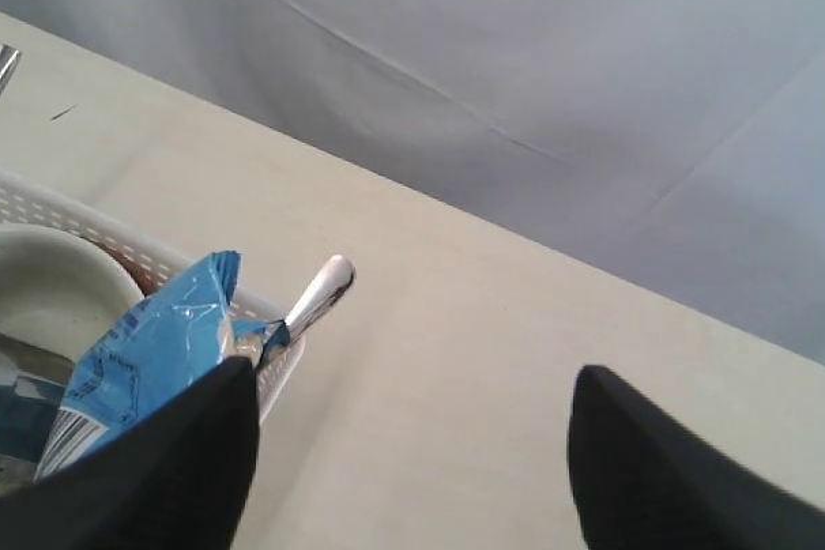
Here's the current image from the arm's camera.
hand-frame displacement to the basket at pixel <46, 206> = Left 0.172 m, then down 0.027 m, then forward 0.218 m
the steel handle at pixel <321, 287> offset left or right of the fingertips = Left 0.036 m
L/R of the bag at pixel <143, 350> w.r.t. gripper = Left
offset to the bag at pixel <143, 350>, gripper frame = Left 0.085 m, then down 0.039 m, then forward 0.097 m
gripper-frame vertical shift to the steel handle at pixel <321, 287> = Down 0.058 m
